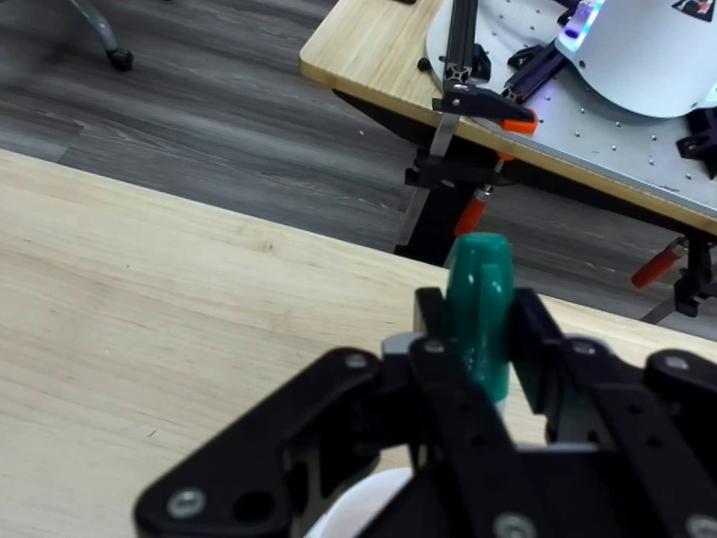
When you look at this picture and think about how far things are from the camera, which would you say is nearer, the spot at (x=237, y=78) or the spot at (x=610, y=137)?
For the spot at (x=237, y=78) versus the spot at (x=610, y=137), closer to the camera is the spot at (x=610, y=137).

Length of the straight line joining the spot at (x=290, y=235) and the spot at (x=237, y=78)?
The spot at (x=290, y=235) and the spot at (x=237, y=78) are 1488 mm apart.

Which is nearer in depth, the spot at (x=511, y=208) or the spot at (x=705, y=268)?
Looking at the spot at (x=511, y=208) and the spot at (x=705, y=268), what sits nearer the lens is the spot at (x=705, y=268).

